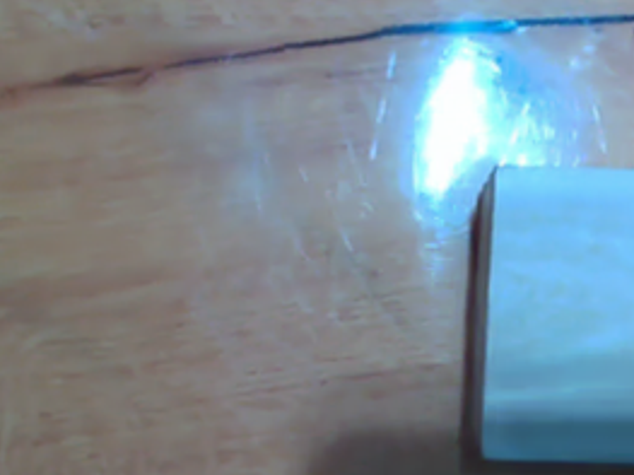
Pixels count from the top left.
Give me the range from the camera to the spot at pixel (x=459, y=408). No need to be exact.
Answer:
About 0.27 m.
depth from camera for the spot at pixel (x=285, y=408)
No need to be exact.
Answer:
About 0.27 m.
How far is the spot at pixel (x=27, y=138) from me, looking through this camera? No need to be exact.
Answer:
About 0.28 m.
